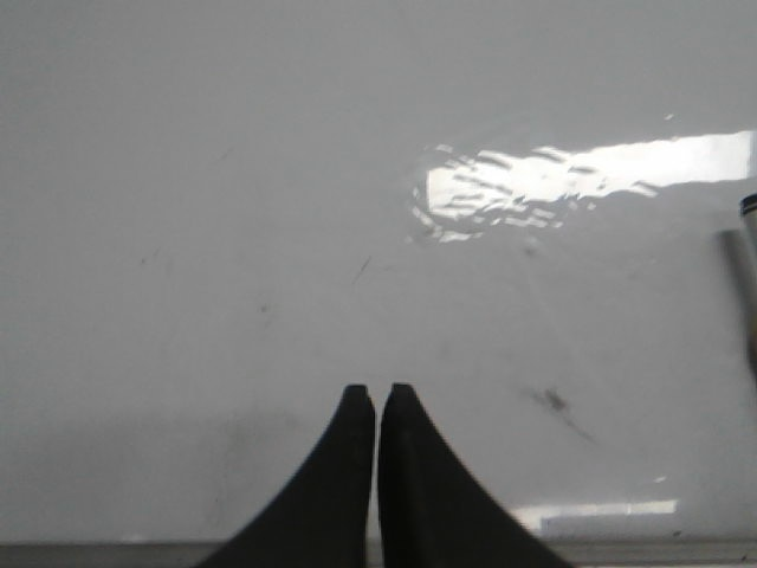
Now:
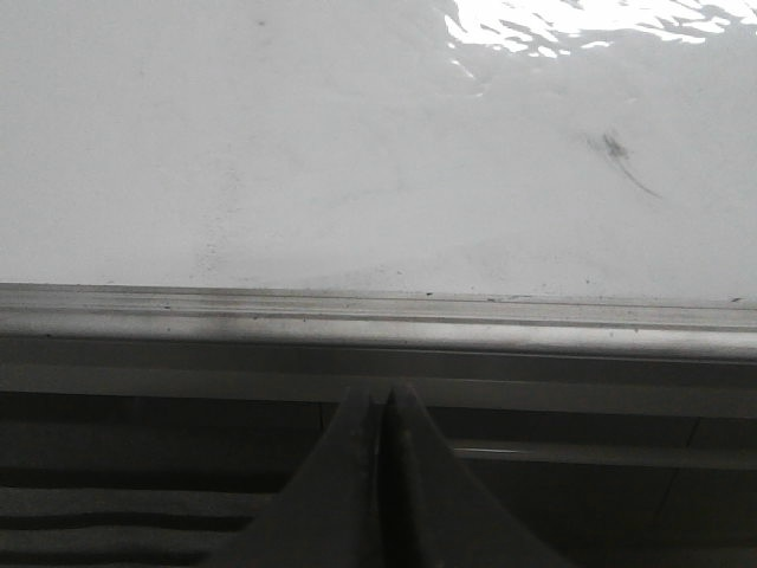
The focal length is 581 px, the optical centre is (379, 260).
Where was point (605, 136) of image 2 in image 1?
[547, 391]
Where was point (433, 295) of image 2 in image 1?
hidden
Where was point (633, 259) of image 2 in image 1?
[585, 500]
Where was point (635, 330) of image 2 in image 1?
[595, 566]
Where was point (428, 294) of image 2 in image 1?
hidden
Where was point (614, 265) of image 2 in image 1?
[570, 506]
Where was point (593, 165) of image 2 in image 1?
[541, 416]
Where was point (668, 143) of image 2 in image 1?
[600, 395]
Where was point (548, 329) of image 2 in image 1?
out of view
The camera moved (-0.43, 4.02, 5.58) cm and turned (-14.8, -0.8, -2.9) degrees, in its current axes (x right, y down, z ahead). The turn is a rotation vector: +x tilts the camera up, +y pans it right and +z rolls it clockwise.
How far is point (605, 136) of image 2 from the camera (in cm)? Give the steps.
Match in image 1: (547, 391)
Lens distortion: small
Without the rotation = (547, 391) rotated by (14.8, 0.8, 2.9) degrees = (548, 247)
Parallax in y = 247 - 136 = 111 px
Pixels from centre = 247 - 260 = -13 px
Depth = (focal length × move down - pixels from centre × move ahead) / parallax = (581 × 4.02 - (-13) × 5.58) / 111 = (2335.62 - (-72.54)) / 111 = 2408.16 / 111 = 21.7 cm
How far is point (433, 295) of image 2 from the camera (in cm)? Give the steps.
Match in image 1: hidden, so can't triangulate
Estimated depth ≈ 22.0 cm
